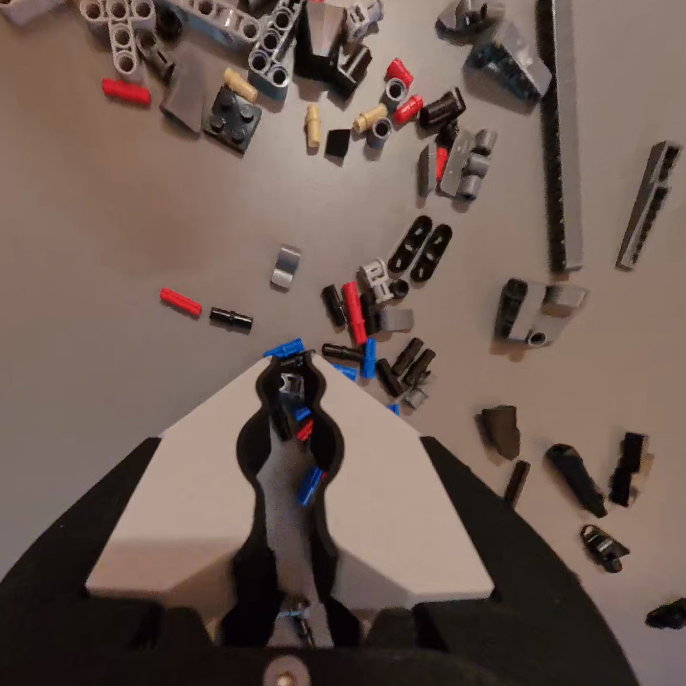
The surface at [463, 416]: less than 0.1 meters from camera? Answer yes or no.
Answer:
No.
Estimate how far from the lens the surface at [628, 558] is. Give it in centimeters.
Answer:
19.6 centimeters.
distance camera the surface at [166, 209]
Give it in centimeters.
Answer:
15.2 centimeters.
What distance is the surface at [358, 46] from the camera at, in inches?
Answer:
6.4 inches.
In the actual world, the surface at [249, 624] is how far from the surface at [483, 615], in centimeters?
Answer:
13.6 centimeters.
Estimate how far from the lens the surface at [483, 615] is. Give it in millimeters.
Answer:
59 millimeters.
